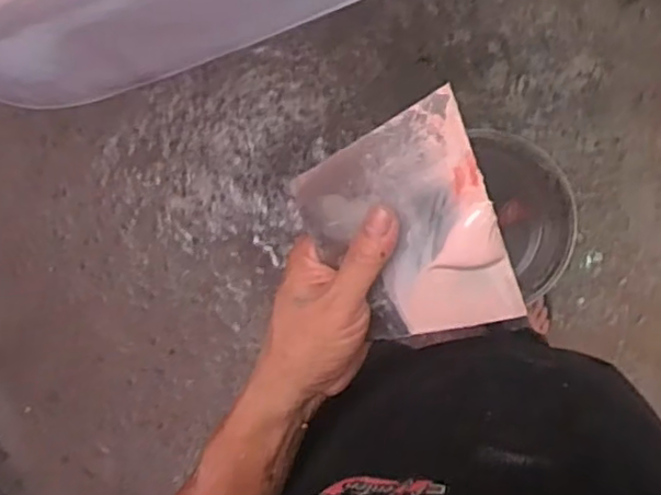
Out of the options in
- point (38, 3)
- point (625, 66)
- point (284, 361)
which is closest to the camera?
point (38, 3)

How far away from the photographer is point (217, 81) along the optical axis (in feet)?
4.557

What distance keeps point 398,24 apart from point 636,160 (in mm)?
529

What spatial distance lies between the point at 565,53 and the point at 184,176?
77.6cm

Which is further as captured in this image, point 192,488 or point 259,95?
point 259,95

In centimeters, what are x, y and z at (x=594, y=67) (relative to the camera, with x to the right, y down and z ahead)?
(50.4, -34.4, 133.6)

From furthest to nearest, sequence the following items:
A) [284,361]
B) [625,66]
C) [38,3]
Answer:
[625,66], [284,361], [38,3]

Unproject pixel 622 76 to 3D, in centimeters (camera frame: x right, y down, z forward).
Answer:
(55.8, -32.8, 133.8)

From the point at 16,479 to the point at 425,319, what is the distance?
129.3 centimetres

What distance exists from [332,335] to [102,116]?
44.32 inches

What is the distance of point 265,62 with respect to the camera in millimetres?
1391

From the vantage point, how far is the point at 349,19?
1376 millimetres

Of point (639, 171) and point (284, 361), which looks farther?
point (639, 171)

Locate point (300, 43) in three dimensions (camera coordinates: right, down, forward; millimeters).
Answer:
(-58, -404, 1390)

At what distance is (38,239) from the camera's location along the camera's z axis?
4.572ft

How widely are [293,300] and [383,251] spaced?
0.192ft

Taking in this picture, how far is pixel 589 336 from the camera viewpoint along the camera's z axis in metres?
1.375

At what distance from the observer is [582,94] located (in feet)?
4.388

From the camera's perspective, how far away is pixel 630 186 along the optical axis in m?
1.347

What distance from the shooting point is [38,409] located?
1.397m

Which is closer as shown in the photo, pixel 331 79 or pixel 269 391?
pixel 269 391

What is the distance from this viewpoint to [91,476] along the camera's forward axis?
1.475m

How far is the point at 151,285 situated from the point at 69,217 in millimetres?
204
